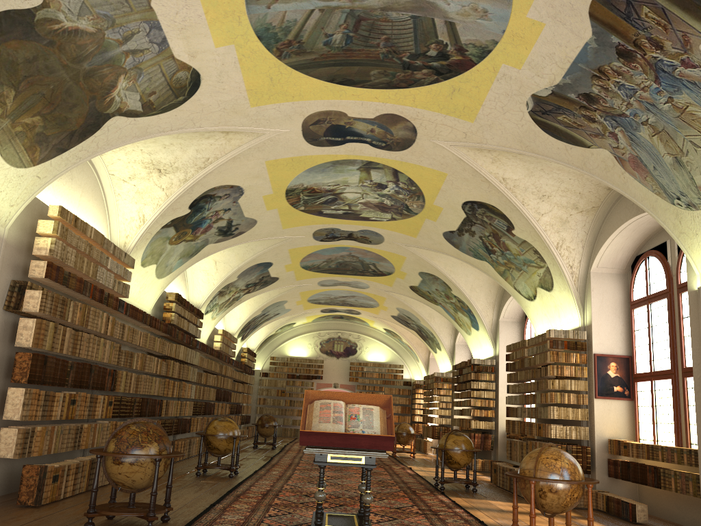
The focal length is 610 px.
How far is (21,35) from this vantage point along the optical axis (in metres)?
7.49

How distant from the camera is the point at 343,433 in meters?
7.92

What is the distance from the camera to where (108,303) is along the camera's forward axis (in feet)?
41.3

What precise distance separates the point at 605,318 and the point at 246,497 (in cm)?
882

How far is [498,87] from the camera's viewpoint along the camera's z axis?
10190 millimetres

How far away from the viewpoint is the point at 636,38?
311 inches

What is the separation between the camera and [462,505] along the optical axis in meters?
12.3

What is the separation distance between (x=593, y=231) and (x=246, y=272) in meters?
12.7

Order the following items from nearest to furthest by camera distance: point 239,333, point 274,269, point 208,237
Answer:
1. point 208,237
2. point 274,269
3. point 239,333

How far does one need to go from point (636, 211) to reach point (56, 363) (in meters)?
11.2

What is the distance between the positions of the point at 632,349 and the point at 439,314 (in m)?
15.4

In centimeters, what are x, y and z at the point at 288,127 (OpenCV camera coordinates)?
(-128, -305, 1255)

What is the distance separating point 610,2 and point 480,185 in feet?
21.1

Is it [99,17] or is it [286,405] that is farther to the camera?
[286,405]

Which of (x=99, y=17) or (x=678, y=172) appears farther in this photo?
(x=678, y=172)

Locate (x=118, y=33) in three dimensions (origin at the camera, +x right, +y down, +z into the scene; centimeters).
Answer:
(-320, -333, 839)

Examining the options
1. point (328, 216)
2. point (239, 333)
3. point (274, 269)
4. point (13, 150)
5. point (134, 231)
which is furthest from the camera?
point (239, 333)

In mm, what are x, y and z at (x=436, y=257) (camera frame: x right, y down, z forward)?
(2929, -589, 20691)

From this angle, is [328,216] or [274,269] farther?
[274,269]

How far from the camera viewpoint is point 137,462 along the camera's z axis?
808cm

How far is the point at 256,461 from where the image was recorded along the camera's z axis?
62.7 feet

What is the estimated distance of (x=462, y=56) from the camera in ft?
31.9

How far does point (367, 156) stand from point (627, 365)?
24.9 ft
